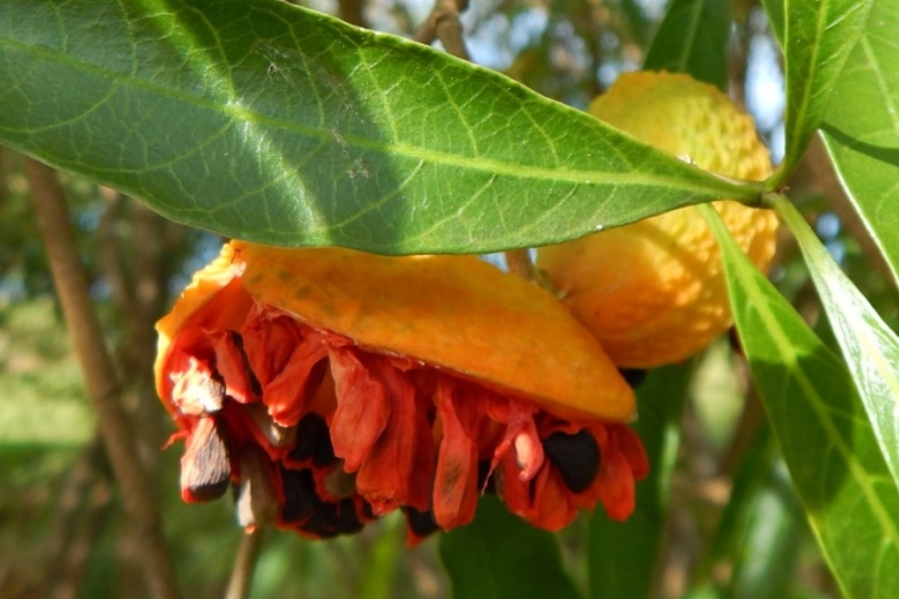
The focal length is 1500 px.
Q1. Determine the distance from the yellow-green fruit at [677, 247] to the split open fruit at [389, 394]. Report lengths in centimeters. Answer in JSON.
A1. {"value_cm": 3.6}

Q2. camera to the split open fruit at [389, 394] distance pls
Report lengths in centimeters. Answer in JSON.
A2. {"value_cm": 15.7}

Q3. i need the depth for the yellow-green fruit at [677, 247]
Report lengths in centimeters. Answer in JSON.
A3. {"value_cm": 17.1}

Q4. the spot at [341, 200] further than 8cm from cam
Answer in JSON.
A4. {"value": true}

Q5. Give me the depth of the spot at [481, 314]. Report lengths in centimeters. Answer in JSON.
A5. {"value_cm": 15.8}

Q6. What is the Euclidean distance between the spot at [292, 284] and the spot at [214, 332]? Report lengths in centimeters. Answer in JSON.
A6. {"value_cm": 1.3}

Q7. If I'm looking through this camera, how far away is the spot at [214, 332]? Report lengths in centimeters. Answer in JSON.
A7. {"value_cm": 16.1}

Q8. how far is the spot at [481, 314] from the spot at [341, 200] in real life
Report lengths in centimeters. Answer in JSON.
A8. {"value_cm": 2.5}

